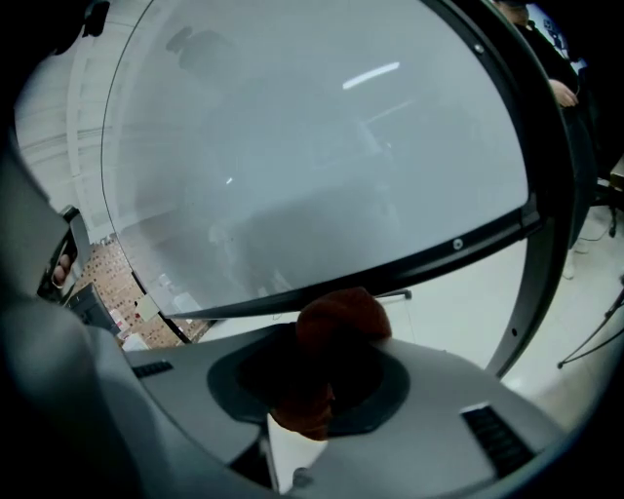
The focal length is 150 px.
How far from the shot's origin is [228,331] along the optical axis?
1.785 m

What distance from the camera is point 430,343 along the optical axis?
57.3cm

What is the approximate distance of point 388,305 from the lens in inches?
37.89

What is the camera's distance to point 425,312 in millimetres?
743

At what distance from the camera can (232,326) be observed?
6.151 ft

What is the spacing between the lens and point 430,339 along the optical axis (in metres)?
0.590

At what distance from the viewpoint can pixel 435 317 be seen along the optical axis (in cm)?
67.7
